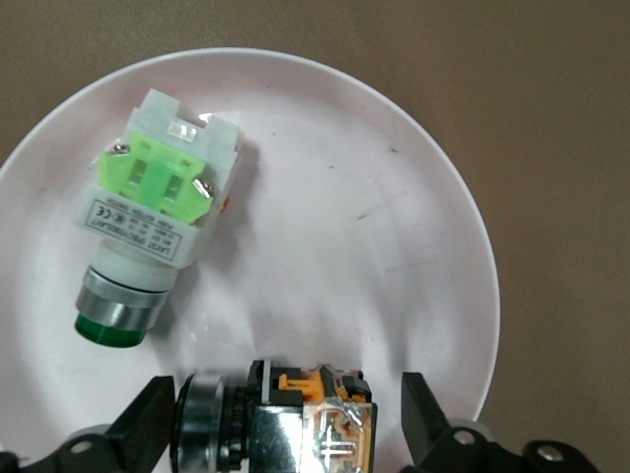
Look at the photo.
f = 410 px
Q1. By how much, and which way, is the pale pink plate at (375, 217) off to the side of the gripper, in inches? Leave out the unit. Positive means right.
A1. 1.3

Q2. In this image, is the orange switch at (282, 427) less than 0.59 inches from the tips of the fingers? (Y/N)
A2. N

